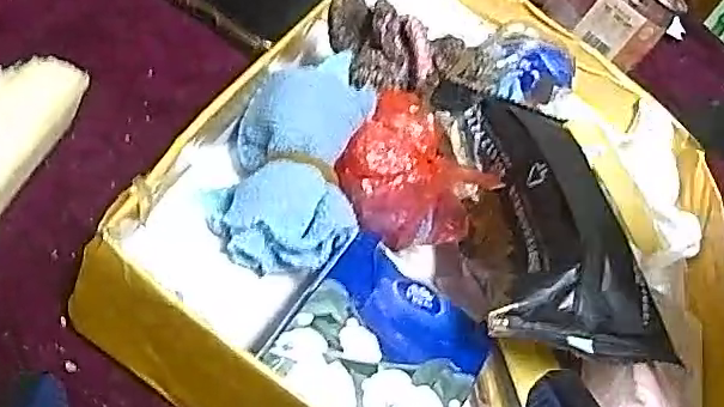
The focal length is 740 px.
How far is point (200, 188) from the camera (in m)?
0.232
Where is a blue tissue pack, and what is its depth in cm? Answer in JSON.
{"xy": [393, 348], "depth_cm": 19.5}
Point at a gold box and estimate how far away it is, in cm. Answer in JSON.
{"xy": [189, 348], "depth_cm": 16.2}
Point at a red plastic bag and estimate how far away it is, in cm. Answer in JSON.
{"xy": [405, 169], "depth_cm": 24.5}
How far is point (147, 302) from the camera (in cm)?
16.0
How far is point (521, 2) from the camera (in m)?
0.400
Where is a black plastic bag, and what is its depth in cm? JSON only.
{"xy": [572, 241], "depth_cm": 21.6}
